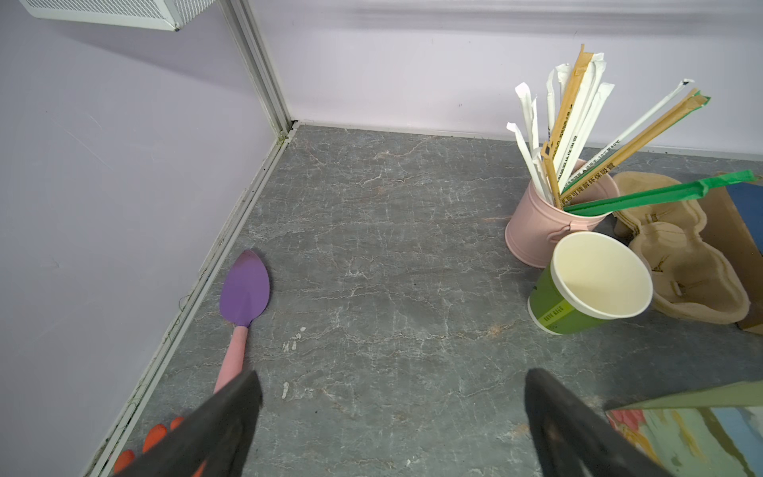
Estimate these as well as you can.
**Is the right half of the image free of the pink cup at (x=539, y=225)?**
No

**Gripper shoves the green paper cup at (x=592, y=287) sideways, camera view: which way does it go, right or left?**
Right

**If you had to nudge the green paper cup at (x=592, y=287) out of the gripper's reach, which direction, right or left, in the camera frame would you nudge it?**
Right

